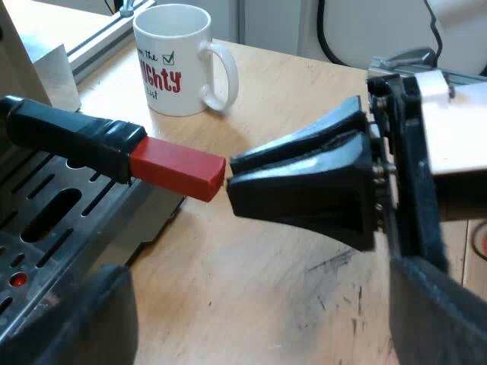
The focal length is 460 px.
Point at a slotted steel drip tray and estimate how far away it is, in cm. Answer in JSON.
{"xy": [46, 220], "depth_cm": 33.9}
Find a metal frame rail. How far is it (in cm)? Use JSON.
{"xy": [100, 37], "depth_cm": 59.4}
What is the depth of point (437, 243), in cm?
16.0
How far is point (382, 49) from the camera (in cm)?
137.3
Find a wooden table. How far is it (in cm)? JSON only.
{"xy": [251, 290], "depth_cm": 35.9}
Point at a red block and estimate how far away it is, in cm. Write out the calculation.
Pixel: (176, 167)
Endpoints: (130, 155), (223, 181)
Apparent size = sqrt((223 - 130)^2 + (181 - 155)^2) = 97 px
Real size: about 4.9 cm
Depth = focal length * real size / apparent size = 460 * 4.9 / 97 = 23.2 cm
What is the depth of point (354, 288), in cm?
36.2
